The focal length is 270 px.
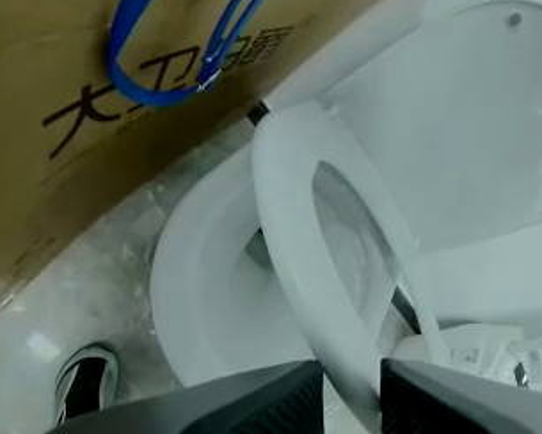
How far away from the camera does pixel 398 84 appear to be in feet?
1.101

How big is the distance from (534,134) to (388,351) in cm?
104.7

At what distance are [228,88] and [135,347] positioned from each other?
55.0 centimetres

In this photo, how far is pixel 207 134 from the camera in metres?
0.695

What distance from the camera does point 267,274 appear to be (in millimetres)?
575

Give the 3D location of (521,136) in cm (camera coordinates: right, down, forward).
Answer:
(34.7, -12.7, 26.8)

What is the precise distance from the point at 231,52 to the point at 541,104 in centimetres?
42.3

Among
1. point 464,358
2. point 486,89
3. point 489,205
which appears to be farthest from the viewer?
point 464,358

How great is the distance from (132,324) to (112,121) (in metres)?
0.455

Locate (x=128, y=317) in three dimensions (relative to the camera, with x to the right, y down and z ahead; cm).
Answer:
(-31.6, 20.8, 56.3)

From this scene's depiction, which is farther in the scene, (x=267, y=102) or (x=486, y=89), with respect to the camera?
(x=267, y=102)

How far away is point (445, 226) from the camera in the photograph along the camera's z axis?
419 millimetres

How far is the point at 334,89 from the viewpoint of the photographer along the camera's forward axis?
39.3cm

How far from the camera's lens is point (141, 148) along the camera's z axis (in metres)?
0.427

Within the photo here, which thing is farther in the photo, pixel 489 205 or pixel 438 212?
pixel 438 212

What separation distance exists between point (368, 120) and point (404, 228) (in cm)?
21.0

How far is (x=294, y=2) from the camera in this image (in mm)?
290

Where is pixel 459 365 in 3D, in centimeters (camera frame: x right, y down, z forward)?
(62.0, 52.4, 69.0)

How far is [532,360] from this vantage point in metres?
0.604

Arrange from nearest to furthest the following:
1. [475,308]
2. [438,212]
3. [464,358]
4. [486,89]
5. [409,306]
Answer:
[486,89] < [438,212] < [464,358] < [475,308] < [409,306]

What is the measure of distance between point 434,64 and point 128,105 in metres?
0.373

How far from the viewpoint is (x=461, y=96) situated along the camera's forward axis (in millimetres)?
295

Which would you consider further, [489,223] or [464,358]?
[464,358]
